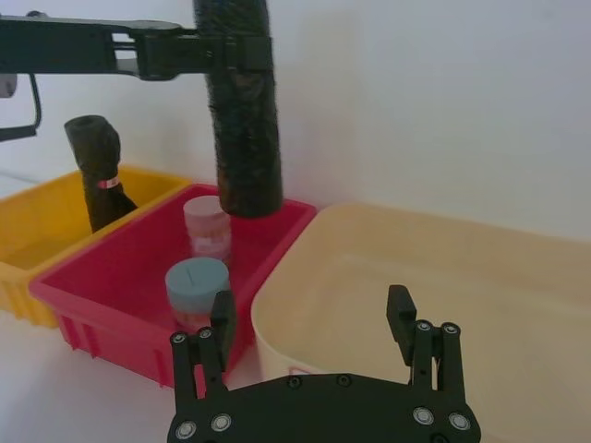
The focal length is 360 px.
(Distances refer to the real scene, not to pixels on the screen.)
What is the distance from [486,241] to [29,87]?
0.672 m

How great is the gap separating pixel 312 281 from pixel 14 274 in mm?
278

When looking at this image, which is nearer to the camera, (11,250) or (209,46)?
(209,46)

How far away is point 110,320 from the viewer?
0.266m

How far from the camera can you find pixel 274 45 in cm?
39.8

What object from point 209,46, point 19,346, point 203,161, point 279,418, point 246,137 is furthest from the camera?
point 203,161

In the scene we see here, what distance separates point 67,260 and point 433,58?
1.284 ft

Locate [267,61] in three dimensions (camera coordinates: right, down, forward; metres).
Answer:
(-0.018, -0.097, 0.219)

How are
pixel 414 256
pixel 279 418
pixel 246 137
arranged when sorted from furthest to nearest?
pixel 414 256, pixel 246 137, pixel 279 418

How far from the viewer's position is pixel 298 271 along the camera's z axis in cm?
36.3

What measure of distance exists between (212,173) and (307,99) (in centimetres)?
17.4

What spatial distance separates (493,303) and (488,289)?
0.79 inches

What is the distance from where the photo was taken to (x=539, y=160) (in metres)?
0.358

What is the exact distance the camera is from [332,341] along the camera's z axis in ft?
1.145

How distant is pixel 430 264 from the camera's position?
0.432 metres

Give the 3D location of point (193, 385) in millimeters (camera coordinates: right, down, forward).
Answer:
(-37, 59, 130)

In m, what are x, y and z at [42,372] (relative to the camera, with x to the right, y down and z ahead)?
(-0.216, 0.129, 0.306)

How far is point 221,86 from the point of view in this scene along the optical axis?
0.221 metres

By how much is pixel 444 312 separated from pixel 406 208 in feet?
0.407

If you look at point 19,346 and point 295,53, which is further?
point 295,53

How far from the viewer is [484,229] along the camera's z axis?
39.5 cm

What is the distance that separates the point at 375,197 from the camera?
1.434ft
